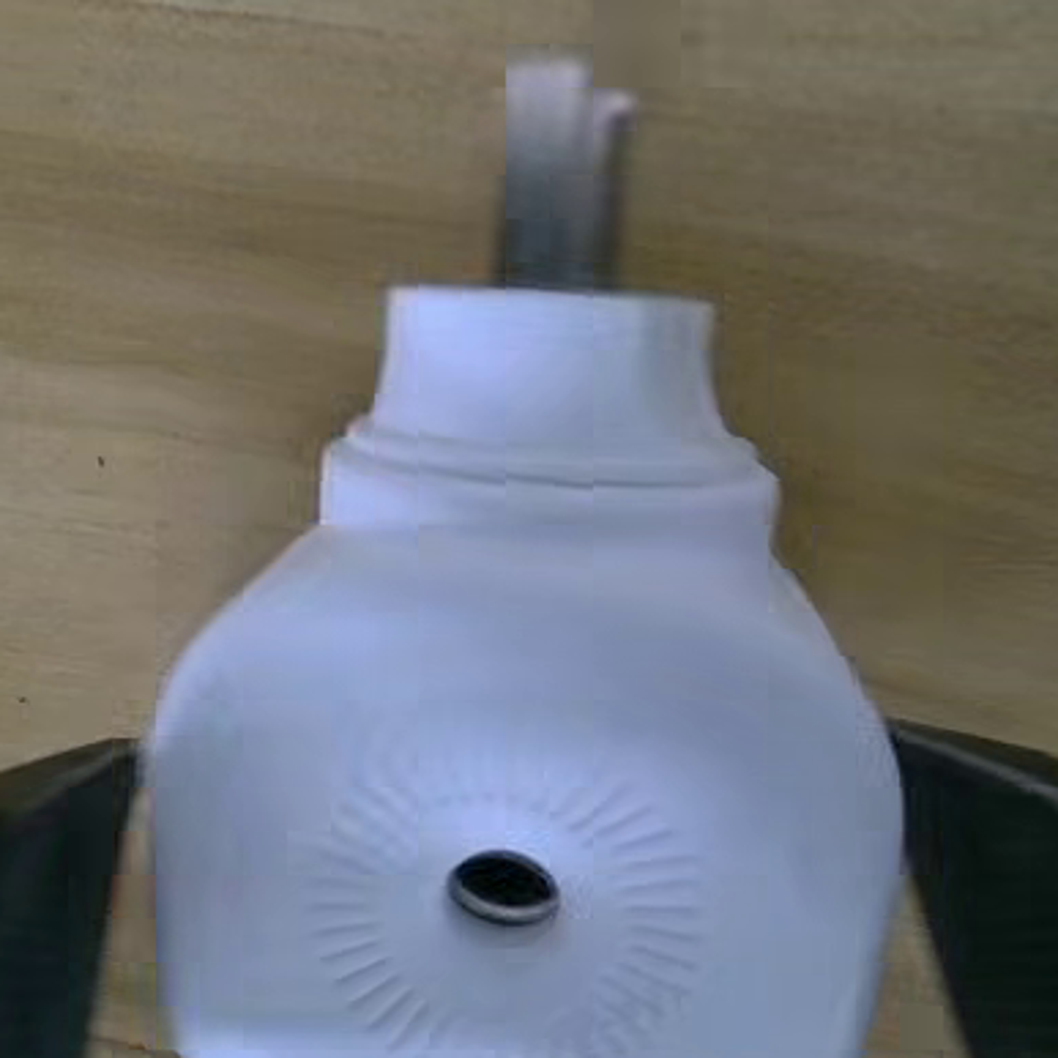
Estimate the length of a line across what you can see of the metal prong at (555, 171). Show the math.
Actual size ≈ 1.1 cm
Endpoints: (506, 168), (621, 175)
Size in the image = √((621 − 506)² + (175 − 168)²) = 115 px
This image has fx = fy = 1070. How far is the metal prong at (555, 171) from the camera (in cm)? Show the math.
Depth = focal length × actual size / size in the image = 1070 × 1.1 / 115 = 10.2 cm
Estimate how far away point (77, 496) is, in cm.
12.0
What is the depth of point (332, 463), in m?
0.087
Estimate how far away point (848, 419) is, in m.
0.104
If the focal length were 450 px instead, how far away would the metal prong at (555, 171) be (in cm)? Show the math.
Depth = focal length × actual size / size in the image = 450 × 1.1 / 115 = 4.3 cm
